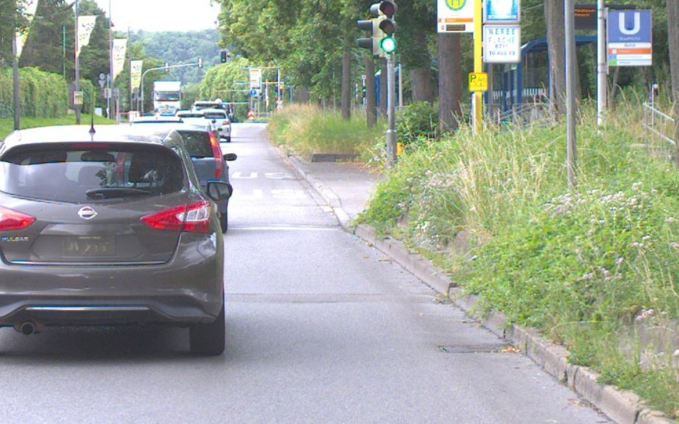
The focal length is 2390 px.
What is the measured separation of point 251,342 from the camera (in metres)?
16.9

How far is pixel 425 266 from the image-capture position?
2507cm

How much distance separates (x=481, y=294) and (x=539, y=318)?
10.4ft

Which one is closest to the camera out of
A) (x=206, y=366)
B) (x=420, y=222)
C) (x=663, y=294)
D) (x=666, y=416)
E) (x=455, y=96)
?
(x=666, y=416)

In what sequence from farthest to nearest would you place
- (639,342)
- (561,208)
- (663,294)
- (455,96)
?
(455,96) > (561,208) > (663,294) > (639,342)

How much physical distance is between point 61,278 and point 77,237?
267mm

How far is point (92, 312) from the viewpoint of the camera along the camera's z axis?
578 inches

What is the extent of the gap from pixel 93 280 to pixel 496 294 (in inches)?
214

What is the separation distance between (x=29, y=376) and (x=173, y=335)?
122 cm

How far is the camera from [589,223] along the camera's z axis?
1755 centimetres

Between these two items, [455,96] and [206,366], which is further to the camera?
[455,96]

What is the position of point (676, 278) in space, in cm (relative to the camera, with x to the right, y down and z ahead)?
(193, 38, 1375)

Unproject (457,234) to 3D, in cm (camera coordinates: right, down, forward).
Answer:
(124, 24, 2531)

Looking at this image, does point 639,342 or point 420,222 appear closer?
point 639,342

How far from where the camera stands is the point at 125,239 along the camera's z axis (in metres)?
14.6

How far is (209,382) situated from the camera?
1428 cm

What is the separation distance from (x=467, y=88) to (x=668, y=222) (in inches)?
1540

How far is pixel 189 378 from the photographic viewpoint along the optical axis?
14609mm

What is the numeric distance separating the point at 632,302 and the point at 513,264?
5052 millimetres

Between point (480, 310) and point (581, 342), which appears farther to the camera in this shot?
point (480, 310)

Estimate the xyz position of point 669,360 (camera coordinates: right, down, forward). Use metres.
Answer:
(1.58, 0.70, 11.52)

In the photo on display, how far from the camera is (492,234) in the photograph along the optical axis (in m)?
22.9

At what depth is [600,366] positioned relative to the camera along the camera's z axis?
1385cm
